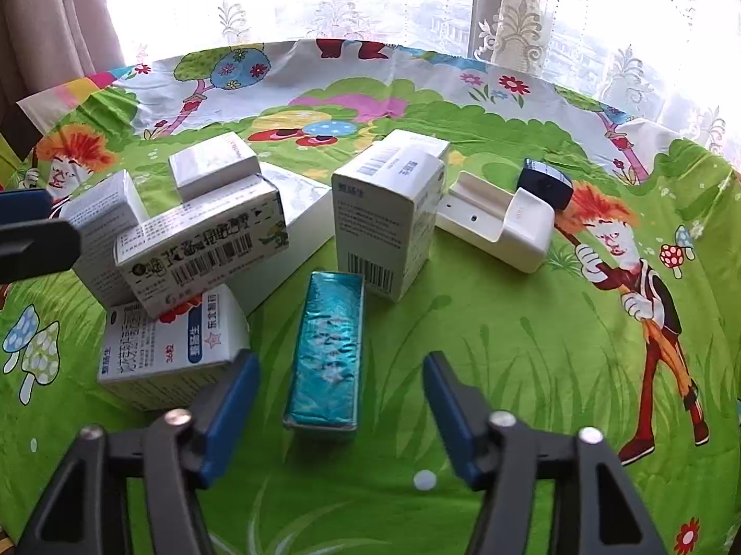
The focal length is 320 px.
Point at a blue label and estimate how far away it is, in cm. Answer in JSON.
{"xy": [195, 334], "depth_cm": 11.9}
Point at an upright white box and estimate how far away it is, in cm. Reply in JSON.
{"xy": [385, 217], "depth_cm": 13.4}
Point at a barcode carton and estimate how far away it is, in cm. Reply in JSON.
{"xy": [203, 251], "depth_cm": 11.9}
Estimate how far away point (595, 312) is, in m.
0.159
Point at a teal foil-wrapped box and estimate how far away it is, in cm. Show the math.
Pixel: (329, 350)
Edges: (295, 348), (361, 356)
Apparent size = √((361 - 295)² + (356 - 348)²) = 66 px
True size ≈ 2.6 cm
Depth = focal length × true size / apparent size = 320 × 2.6 / 66 = 12.6 cm
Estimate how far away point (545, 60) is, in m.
0.316
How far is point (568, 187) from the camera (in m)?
0.208
